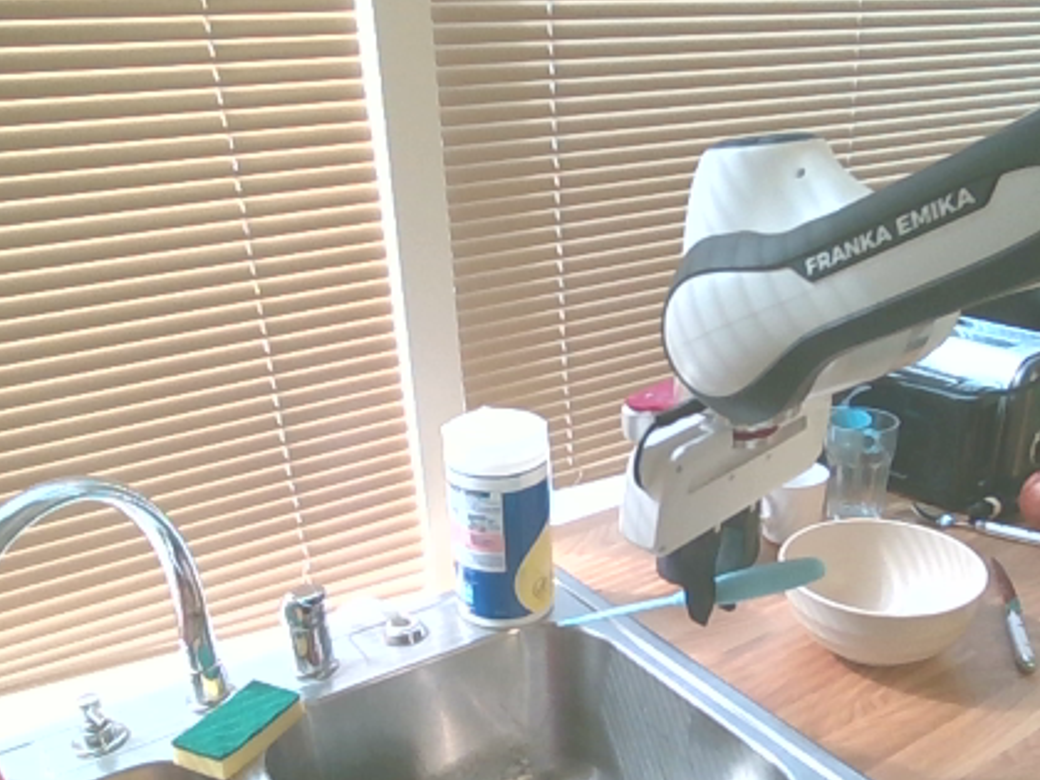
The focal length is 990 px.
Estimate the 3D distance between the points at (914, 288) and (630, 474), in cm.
25.5
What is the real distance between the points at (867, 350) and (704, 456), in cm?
15.1
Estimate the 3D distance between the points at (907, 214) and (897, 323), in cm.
4.7
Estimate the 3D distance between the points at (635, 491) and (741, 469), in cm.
9.1
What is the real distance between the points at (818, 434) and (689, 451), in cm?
16.3
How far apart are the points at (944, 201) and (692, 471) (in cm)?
26.9
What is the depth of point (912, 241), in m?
0.423
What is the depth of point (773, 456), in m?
0.716
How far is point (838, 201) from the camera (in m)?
0.561
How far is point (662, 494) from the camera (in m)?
0.633
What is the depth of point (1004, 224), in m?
0.395
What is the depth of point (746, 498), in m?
0.708
